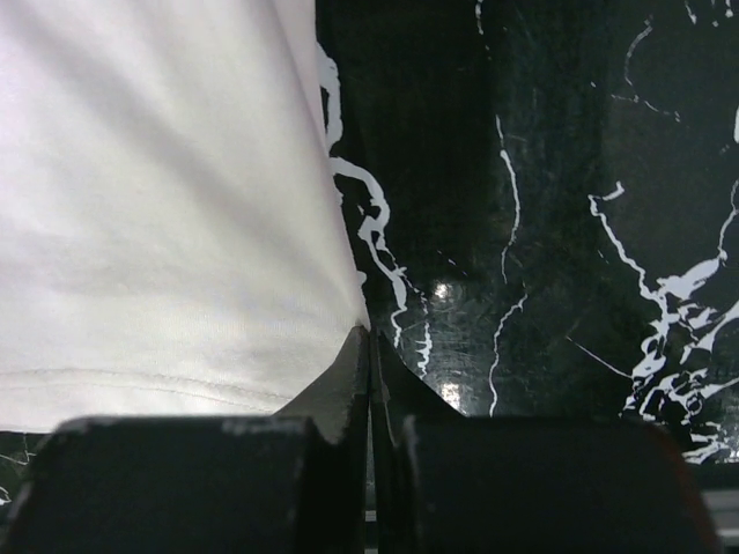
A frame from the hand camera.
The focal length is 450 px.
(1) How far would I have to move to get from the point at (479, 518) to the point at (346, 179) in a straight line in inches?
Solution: 4.8 inches
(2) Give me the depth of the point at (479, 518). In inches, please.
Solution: That's 1.2 inches.
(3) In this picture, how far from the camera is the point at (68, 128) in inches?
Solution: Close to 5.1 inches.
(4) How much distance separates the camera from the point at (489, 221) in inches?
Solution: Close to 5.7 inches.
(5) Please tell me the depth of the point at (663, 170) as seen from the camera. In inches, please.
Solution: 5.3 inches.
